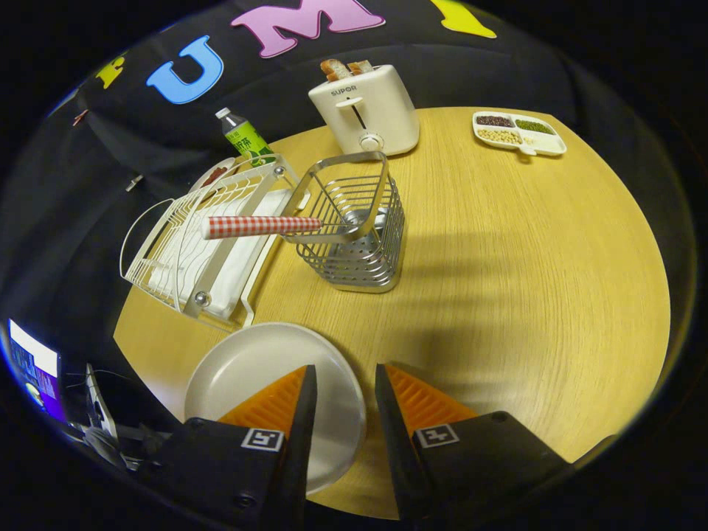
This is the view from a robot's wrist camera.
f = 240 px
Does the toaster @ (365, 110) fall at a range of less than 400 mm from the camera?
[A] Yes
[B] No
[A] Yes
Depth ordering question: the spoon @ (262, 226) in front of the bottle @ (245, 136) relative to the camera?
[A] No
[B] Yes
[B] Yes
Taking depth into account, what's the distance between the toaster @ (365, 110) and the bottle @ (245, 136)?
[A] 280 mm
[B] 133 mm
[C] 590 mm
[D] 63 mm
[A] 280 mm
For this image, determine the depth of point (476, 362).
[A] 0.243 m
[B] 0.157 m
[B] 0.157 m
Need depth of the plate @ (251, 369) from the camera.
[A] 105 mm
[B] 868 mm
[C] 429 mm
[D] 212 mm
[D] 212 mm
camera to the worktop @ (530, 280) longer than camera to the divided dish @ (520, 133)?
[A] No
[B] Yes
[A] No
